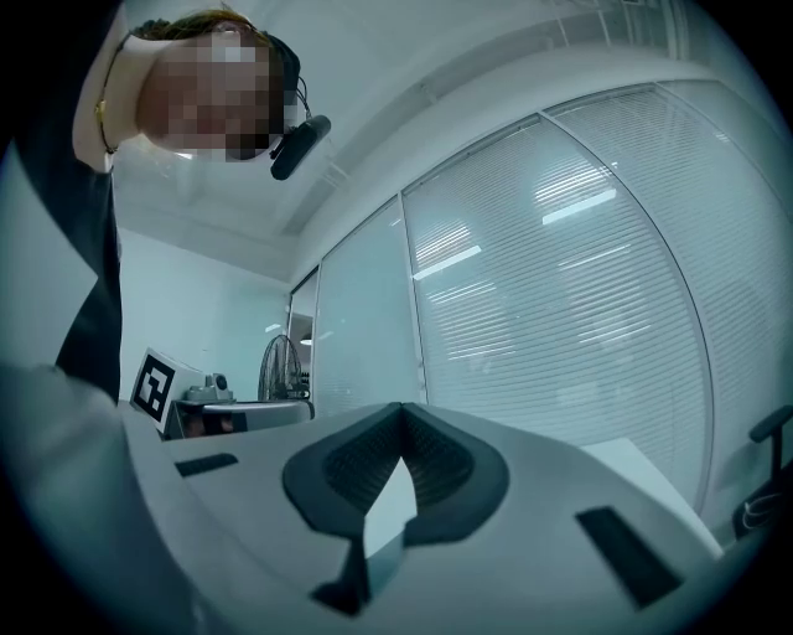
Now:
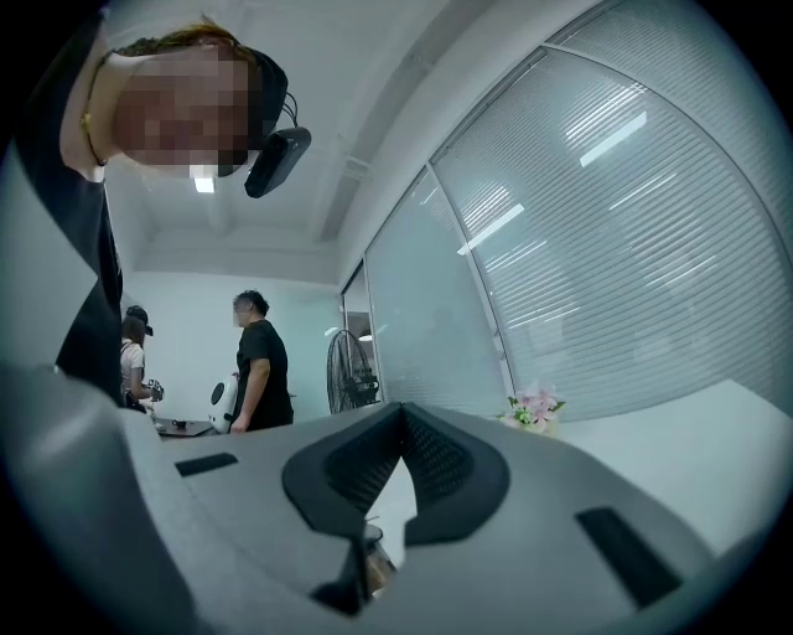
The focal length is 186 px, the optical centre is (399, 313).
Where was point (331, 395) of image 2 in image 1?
[261, 397]
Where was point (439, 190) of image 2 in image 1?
[402, 220]
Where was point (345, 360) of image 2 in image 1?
[280, 364]
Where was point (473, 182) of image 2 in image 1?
[433, 223]
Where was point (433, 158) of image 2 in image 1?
[405, 189]
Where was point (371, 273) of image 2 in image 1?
[323, 280]
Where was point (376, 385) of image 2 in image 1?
[306, 394]
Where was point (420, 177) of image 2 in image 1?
[390, 204]
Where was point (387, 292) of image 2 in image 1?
[335, 303]
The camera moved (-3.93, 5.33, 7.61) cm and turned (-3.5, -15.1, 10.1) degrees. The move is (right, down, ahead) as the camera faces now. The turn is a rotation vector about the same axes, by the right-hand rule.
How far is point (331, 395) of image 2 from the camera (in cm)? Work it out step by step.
Same point in image 1: (261, 397)
Lens distortion: too large to triangulate
Depth by eye ≈ 130.5 cm
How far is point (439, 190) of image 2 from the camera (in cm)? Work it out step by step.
Same point in image 1: (402, 220)
Lens distortion: too large to triangulate
Depth by eye ≈ 98.8 cm
